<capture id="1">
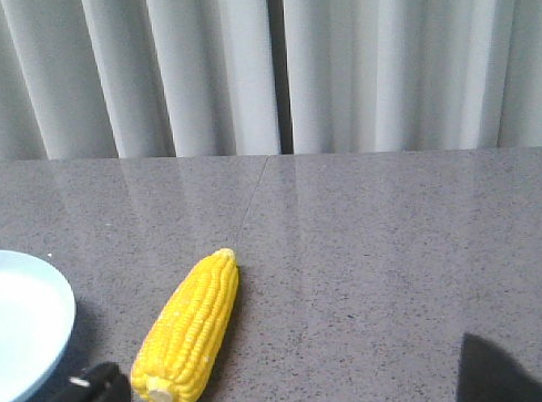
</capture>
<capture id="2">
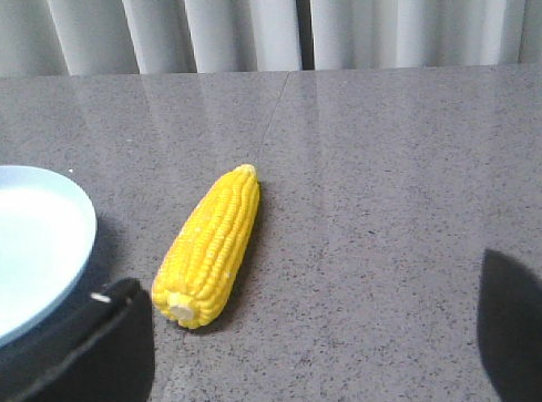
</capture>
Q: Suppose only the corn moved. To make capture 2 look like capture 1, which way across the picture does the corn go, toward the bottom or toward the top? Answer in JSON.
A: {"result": "toward the bottom"}
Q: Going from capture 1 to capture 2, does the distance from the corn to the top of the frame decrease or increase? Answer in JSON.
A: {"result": "decrease"}
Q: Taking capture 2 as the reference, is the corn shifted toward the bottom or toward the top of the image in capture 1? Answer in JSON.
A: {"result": "toward the bottom"}
